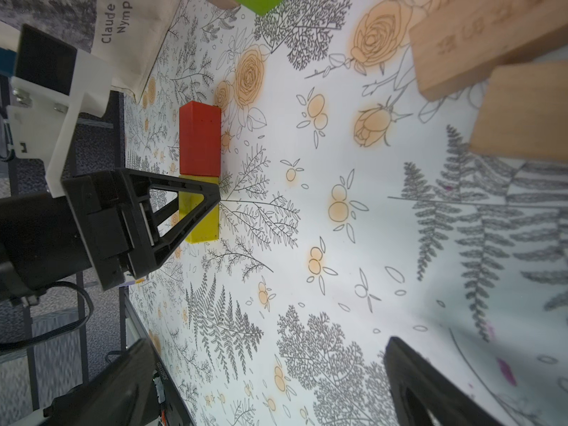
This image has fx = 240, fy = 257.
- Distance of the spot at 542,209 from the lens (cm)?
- 8.6 cm
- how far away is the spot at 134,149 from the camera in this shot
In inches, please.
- 18.1 in
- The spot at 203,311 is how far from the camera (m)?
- 0.270 m
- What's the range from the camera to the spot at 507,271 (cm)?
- 9.2 cm
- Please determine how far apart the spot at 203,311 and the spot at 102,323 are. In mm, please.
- 505 mm
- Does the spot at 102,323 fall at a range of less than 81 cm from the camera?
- yep
